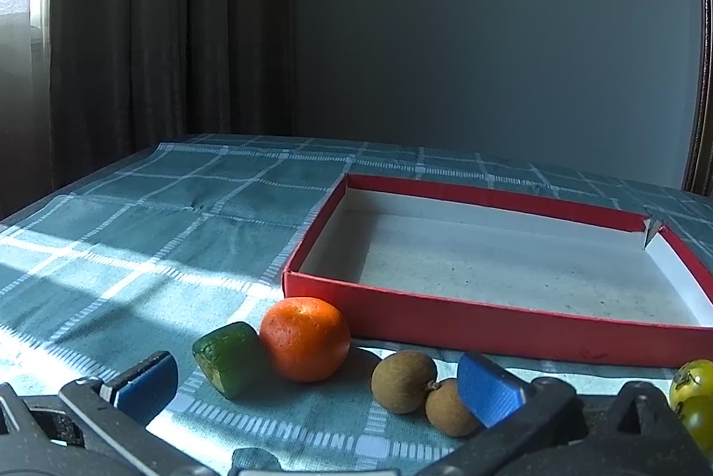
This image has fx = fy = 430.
In this image, the depth of the green fruit chunk at (232,356) is roughly one hundred eighty-two millimetres.
The distance from the camera to the orange is one hundred ninety millimetres.
The width across the orange works out to thirty-nine millimetres.
Looking through the camera, the red shallow box is about three hundred seven millimetres away.
